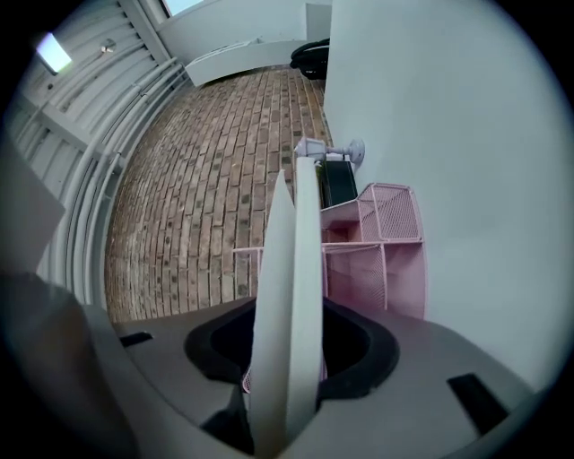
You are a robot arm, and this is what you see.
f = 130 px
In this picture, how far from the camera is the surface at column 291, row 182?
(a) 542 millimeters
(b) 937 millimeters
a

From where this photo was taken, how far away is the surface at column 248, row 184?
(a) 556 millimeters
(b) 266 millimeters
a

camera to the surface at column 314, row 151 longer than camera to the surface at column 223, row 238?
(a) Yes
(b) No
b

distance camera the surface at column 402, row 149
(a) 180 millimeters
(b) 88 millimeters
a

quick q: the surface at column 362, row 125 under 500 millimeters from the cam?
(a) No
(b) Yes
b

